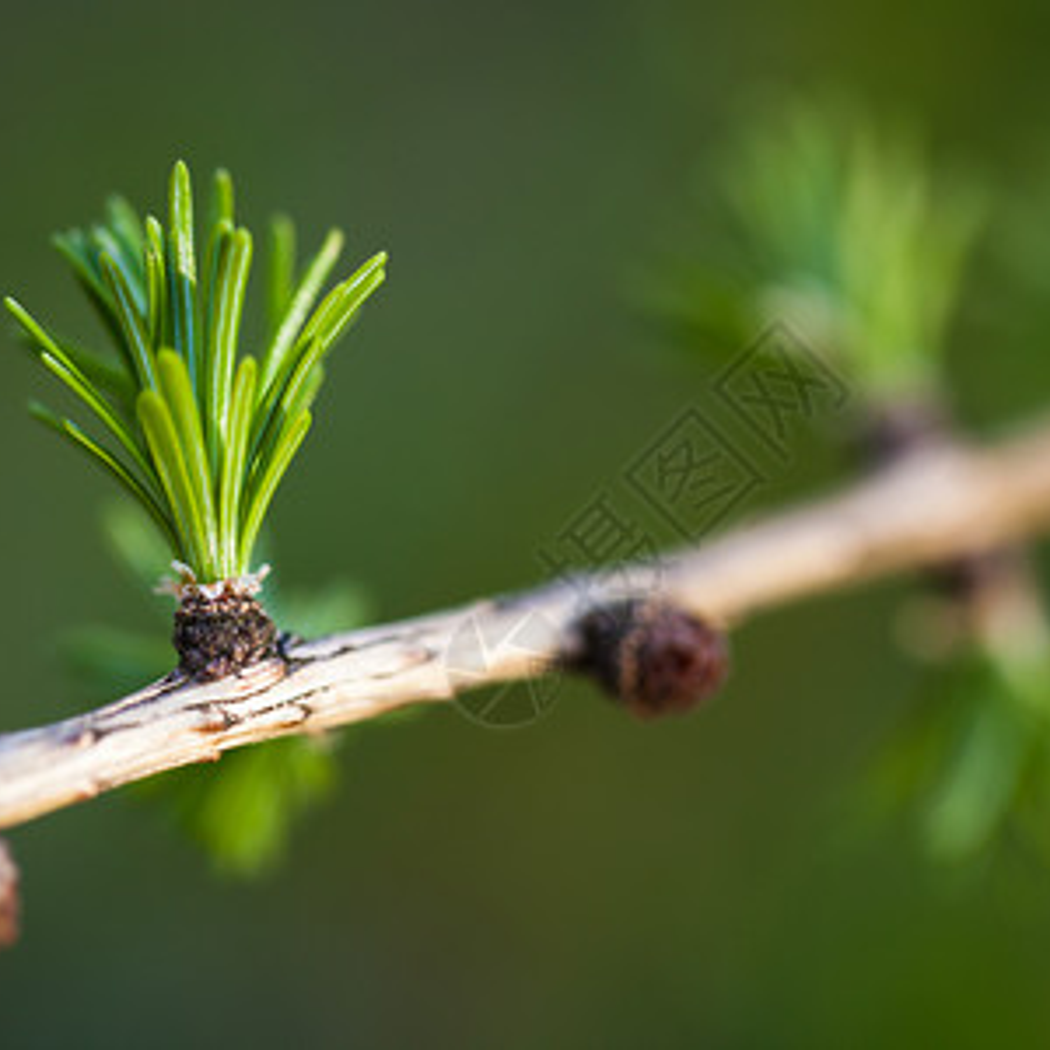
1. Can you tell how far the knot on branch near column 652, row 656 is from the camera? Report lengths in centimetres.
The depth is 7.7 cm.
2. What's the distance from my viewpoint to the new growth shoot near column 197, row 369? Report lengths in centimetres.
Approximately 7.2 cm.
